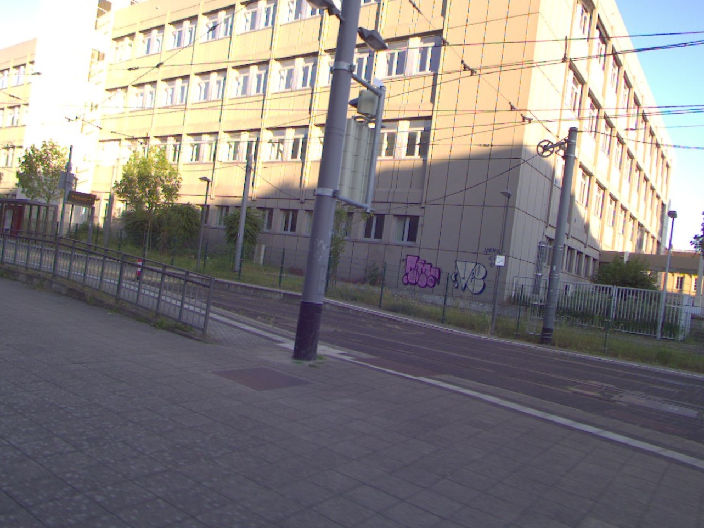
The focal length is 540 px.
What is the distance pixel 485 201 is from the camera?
89.8 feet

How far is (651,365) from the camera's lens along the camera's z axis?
15.2 metres

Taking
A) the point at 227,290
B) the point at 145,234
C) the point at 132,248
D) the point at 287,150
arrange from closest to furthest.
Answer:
the point at 227,290 < the point at 145,234 < the point at 287,150 < the point at 132,248

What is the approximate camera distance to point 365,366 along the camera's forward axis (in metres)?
8.07

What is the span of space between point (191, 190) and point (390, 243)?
60.6 feet

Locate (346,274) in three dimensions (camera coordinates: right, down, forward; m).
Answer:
(-0.36, 0.61, 32.02)

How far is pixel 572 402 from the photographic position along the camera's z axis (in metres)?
7.49

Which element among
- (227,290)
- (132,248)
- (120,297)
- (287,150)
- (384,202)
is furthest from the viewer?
(132,248)

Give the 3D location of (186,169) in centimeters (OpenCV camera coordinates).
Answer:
(-1289, -704, 4192)

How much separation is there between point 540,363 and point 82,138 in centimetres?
4890

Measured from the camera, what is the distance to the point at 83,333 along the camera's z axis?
811 cm

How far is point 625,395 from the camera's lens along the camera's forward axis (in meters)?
9.06

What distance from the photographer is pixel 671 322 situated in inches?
913

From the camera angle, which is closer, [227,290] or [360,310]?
[360,310]

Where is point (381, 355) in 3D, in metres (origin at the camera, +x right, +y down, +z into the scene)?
(0.51, 1.55, 9.49)

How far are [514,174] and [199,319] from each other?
20.2m

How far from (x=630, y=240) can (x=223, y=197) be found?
39.2 m

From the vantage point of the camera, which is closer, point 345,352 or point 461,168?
point 345,352

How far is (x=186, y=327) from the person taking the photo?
29.4ft

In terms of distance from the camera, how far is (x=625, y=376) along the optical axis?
11.7 m

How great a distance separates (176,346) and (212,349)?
1.71 ft

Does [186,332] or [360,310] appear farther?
[360,310]

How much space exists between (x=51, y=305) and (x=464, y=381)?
7886mm
